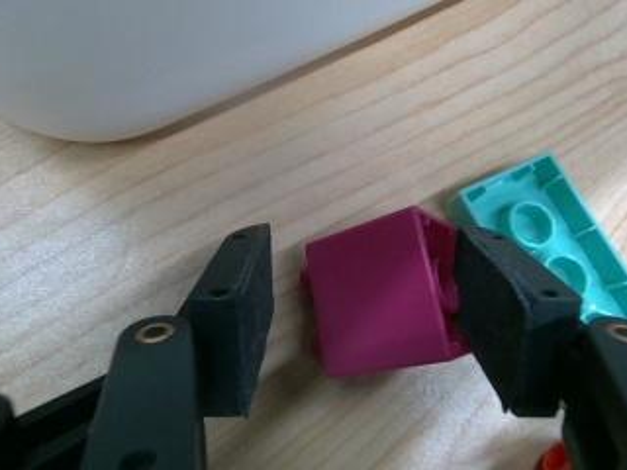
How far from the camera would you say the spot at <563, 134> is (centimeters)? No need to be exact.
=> 14
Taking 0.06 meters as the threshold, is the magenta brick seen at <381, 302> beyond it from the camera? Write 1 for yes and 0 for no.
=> 1
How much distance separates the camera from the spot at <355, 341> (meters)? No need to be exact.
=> 0.08
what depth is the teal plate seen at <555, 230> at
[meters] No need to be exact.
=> 0.11
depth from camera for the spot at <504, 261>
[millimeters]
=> 76
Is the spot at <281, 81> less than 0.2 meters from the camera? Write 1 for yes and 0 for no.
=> 1
